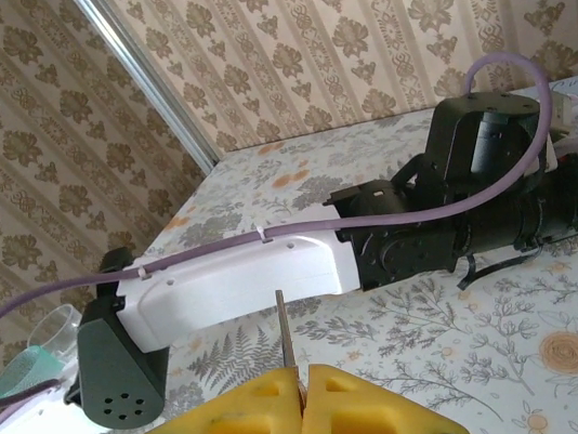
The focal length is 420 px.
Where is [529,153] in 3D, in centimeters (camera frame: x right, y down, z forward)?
(15.9, -4.2, 27.6)

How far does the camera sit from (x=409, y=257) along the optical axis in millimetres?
305

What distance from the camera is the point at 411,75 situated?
0.72 meters

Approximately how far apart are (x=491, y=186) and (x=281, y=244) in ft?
0.49

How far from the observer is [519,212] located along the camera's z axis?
324 millimetres

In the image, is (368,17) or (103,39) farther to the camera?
(103,39)

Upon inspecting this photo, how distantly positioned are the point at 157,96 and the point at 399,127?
0.58 m

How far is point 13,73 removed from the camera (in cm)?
79.8

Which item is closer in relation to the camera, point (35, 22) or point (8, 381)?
point (8, 381)

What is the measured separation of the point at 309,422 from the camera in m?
0.07

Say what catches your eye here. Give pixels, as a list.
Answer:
- thin silvery key (286, 333)

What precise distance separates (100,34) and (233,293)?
0.86 metres

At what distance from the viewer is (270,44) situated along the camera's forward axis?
0.81 m

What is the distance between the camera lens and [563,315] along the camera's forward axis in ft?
1.19

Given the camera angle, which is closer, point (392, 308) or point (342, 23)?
point (392, 308)

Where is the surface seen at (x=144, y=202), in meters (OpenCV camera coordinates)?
(-0.337, -0.032, 0.990)

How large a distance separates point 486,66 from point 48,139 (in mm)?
809

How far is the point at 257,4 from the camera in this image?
76.6cm
